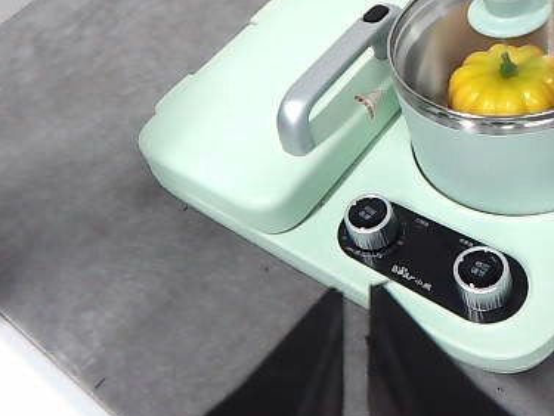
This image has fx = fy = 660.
The pumpkin at x=507, y=83 lies at roughly 421 mm from the camera.
Comparing how far the lid at x=519, y=19 and the surface at x=123, y=394 are from the camera, the farther is the surface at x=123, y=394.
In camera coordinates, the surface at x=133, y=185 has a depth of 644 mm.
The camera's distance to the surface at x=339, y=313 comes out to 114 mm.
Of the surface at x=377, y=263 and the surface at x=56, y=378, the more distant from the viewpoint is the surface at x=56, y=378.
The estimated depth of the surface at x=522, y=317 from the camera is 379 mm.
In this image, the depth of the surface at x=482, y=196 is roughly 419 mm.
